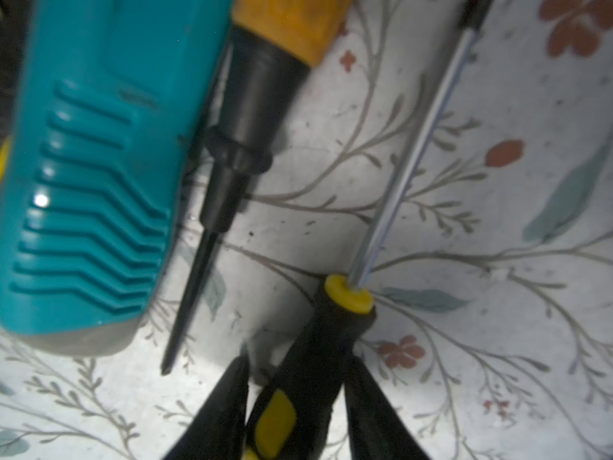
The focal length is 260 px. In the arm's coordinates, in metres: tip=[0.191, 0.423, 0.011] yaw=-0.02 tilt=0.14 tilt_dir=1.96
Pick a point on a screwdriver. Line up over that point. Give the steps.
Screwdriver: at (284, 32)
Where the gripper would land: (295, 367)
Offset right in the image ≈ 0.000 m
Offset up in the image ≈ 0.094 m
Image right, in the arm's axes = (cos(yaw), sin(yaw)) = (cos(-0.02), sin(-0.02)) = (1.000, -0.020)
Image up, in the arm's axes = (-sin(yaw), cos(yaw)) = (0.020, 1.000)
Move = offset right · image right + offset up · image up = 0.000 · (1.000, -0.020) + 0.094 · (0.020, 1.000) = (0.002, 0.094) m
New position = tip + move = (0.191, 0.423) + (0.002, 0.094) = (0.193, 0.517) m
Distance to move = √(0.002² + 0.094²) = 0.094 m
Lined up before the move (within 0.02 m)? 0.094 ≥ 0.02, so no
